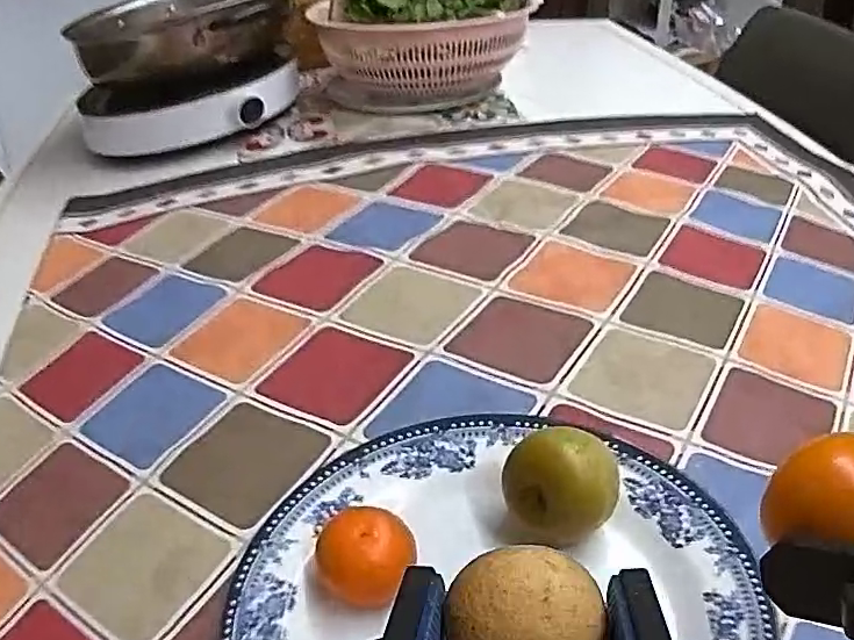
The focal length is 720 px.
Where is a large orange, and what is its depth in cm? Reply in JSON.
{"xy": [839, 487], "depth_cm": 13.7}
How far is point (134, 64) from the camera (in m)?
0.562
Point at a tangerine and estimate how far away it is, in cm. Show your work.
Location: (361, 549)
Edge pixels: (336, 596), (389, 511)
Size in the image = sqrt((389 - 336)**2 + (596 - 511)**2) = 100 px
Physical size ~ 3.9 cm
Distance = focal length * physical size / size in the image = 720 * 3.9 / 100 = 28.1 cm
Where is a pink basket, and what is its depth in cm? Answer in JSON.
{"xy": [401, 62], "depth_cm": 62.3}
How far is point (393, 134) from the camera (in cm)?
65.2
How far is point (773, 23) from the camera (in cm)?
80.1
